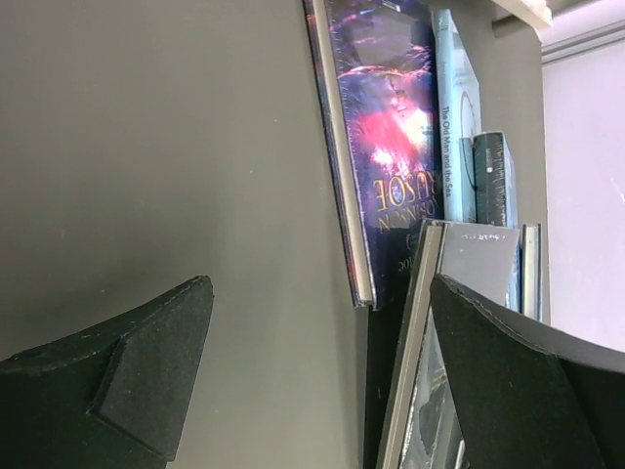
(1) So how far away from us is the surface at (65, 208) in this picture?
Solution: 5.2 inches
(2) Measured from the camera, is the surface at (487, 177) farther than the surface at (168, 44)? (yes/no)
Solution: Yes
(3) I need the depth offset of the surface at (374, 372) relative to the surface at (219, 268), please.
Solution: 3.4 inches
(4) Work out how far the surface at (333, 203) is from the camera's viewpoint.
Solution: 9.4 inches
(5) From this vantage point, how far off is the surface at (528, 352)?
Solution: 3.1 inches
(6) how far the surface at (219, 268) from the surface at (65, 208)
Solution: 2.6 inches
